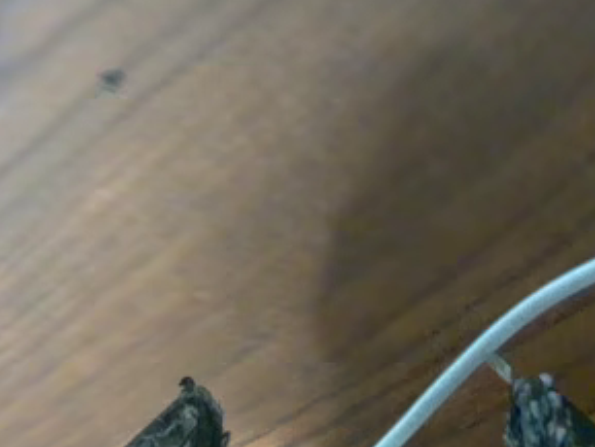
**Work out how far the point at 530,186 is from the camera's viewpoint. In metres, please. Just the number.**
0.119

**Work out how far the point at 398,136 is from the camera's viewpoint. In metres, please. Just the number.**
0.134

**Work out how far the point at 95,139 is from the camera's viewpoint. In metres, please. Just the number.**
0.179

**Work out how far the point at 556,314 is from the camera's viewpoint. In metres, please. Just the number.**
0.113

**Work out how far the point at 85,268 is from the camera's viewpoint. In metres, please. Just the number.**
0.174

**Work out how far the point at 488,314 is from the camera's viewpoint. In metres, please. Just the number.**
0.120

